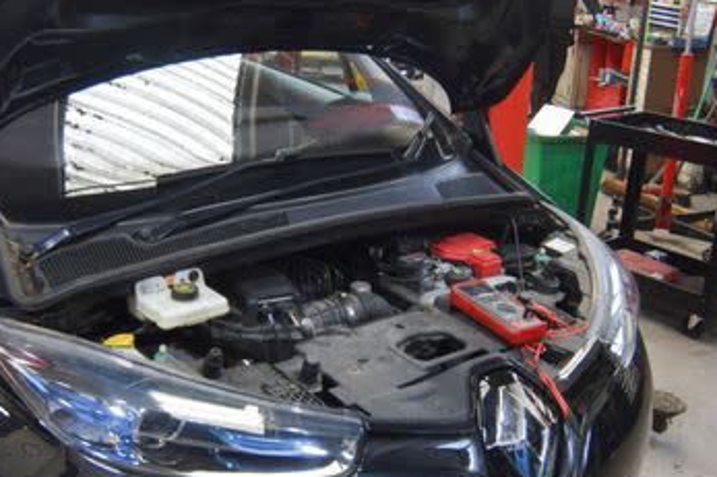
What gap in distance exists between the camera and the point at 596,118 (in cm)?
366

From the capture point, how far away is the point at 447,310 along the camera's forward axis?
166 cm

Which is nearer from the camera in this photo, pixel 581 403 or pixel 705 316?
pixel 581 403

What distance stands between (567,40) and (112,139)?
3.50 meters

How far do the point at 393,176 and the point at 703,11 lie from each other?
14.1ft

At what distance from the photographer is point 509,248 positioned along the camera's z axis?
76.0 inches

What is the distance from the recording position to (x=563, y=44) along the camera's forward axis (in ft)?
15.4

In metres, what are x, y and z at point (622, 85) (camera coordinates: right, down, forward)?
(1.87, -1.08, 6.25)

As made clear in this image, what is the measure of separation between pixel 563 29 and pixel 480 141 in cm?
263

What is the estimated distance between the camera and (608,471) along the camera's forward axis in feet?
4.66

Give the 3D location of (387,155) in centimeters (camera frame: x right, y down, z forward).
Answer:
(7, -19, 200)

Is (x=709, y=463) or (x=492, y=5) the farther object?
(x=709, y=463)

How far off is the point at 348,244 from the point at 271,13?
0.50 metres

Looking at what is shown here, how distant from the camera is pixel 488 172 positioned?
2.06 meters

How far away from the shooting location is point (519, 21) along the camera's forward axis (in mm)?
2000

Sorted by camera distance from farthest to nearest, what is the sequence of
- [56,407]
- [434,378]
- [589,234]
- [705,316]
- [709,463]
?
[705,316] → [709,463] → [589,234] → [434,378] → [56,407]

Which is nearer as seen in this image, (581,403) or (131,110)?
(581,403)

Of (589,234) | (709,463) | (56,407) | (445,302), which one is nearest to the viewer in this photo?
(56,407)

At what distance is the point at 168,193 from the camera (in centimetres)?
170

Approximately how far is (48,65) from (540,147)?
123 inches

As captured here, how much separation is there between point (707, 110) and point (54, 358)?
15.4ft

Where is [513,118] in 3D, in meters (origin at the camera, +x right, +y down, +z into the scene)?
(0.66, -0.51, 3.73)

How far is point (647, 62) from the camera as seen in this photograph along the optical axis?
6.14 metres
